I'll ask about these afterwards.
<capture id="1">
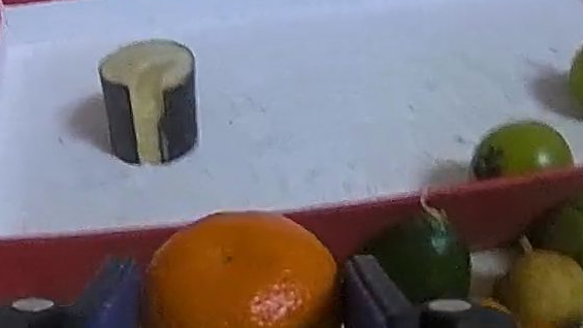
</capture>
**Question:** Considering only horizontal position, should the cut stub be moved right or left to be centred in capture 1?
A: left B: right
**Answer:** B

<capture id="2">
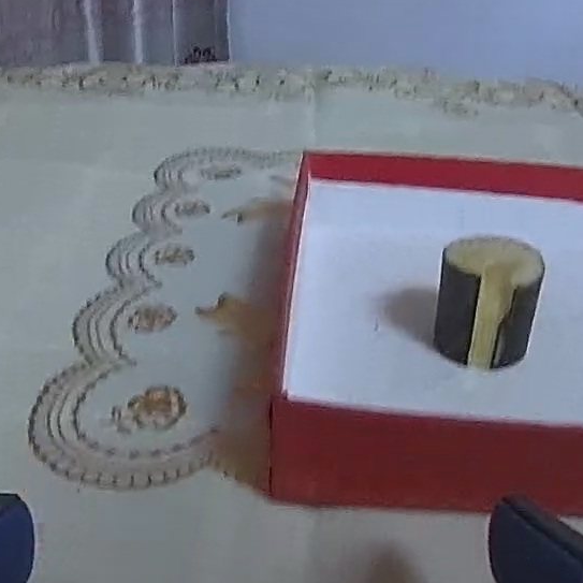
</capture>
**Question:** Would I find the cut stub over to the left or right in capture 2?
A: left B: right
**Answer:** B

